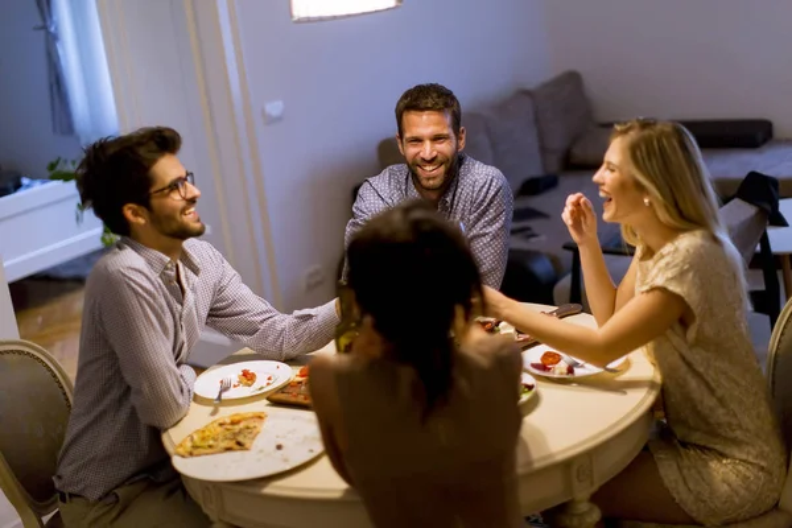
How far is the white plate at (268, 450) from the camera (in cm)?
202.0
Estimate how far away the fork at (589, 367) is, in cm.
227.9
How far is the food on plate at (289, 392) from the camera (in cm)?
230.3
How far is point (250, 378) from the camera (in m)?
2.416
